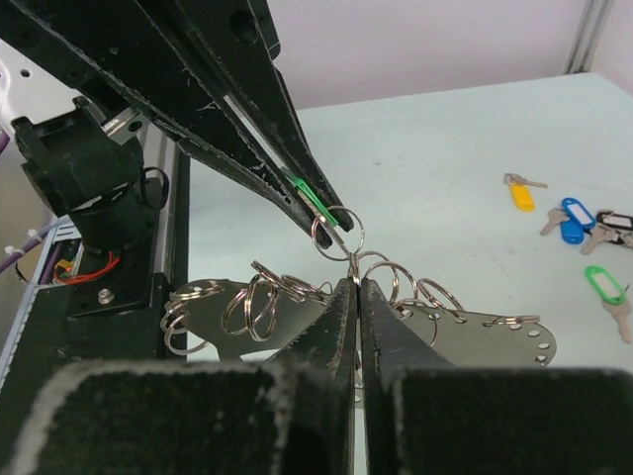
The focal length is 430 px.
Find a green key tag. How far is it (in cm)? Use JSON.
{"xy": [612, 292], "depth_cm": 40.5}
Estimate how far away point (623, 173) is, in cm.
54.3
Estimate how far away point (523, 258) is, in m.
0.441
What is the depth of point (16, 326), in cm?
38.1
